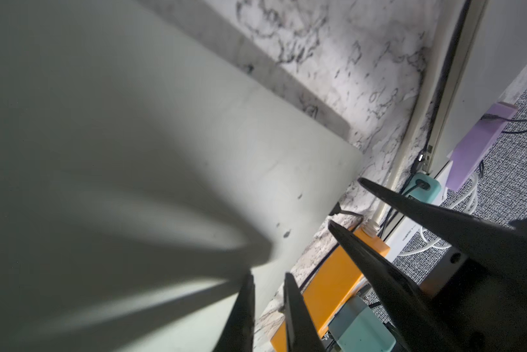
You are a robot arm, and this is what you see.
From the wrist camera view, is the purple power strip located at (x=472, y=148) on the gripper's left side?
No
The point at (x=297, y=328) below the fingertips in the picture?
Yes
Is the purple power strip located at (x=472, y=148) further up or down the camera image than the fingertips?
Up
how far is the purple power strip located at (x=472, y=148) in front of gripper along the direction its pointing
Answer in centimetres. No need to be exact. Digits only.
22
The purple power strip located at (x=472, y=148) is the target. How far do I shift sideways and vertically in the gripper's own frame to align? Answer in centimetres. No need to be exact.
30 to the right, 4 down
